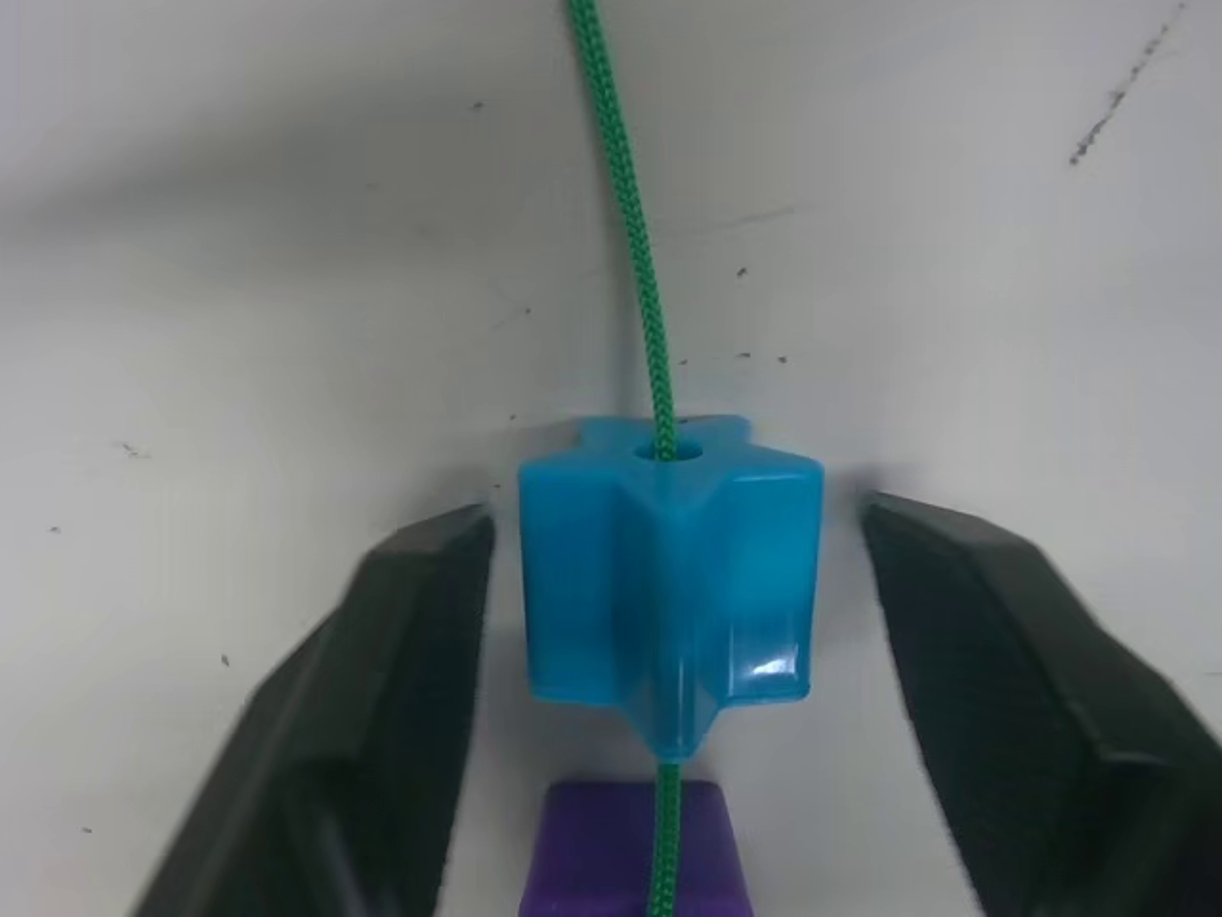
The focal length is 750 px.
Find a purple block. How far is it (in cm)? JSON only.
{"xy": [596, 830], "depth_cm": 10.3}
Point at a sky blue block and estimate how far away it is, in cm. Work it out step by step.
Pixel: (669, 572)
Edges: (670, 464), (675, 760)
Size in the image = √((675 - 670)² + (760 - 464)²) = 296 px
Real size ≈ 3.2 cm
Distance from the camera = focal length × real size / size in the image = 750 × 3.2 / 296 = 8.1 cm
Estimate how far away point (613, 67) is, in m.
0.085
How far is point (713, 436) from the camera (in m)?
0.088
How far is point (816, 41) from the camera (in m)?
0.084
